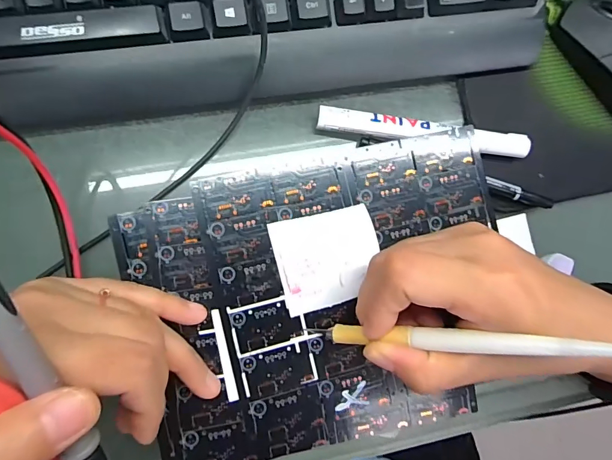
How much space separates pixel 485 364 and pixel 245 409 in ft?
0.396

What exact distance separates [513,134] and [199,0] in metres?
0.215

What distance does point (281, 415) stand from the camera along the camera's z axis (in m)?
0.215

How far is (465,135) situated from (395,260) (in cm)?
11.7

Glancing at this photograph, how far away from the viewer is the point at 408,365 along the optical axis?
185 millimetres

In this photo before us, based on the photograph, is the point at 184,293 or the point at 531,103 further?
the point at 531,103

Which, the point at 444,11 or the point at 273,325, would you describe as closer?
the point at 273,325

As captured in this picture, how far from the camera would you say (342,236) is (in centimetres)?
22.2

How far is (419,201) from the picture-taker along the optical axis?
0.236 m

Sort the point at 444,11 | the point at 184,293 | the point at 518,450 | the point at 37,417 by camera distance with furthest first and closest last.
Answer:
the point at 518,450 → the point at 444,11 → the point at 184,293 → the point at 37,417

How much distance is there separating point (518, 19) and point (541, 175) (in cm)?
10.5

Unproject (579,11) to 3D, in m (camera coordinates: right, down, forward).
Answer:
(0.186, -0.149, 0.279)

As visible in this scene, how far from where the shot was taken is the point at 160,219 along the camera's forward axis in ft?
0.700

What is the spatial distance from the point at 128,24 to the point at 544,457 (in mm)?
736

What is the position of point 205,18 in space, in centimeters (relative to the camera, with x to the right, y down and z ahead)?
(-5.6, -11.9, 23.0)

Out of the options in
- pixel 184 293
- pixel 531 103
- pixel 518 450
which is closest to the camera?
pixel 184 293

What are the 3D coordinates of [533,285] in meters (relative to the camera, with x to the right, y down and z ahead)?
(0.097, 0.024, 0.174)

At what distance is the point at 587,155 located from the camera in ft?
0.987

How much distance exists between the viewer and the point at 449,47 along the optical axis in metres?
0.265

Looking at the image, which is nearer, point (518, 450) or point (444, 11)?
point (444, 11)

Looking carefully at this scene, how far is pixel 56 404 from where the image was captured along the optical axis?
0.127 m

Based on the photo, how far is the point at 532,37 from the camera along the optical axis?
0.911 ft

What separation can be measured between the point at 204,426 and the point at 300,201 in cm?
12.8
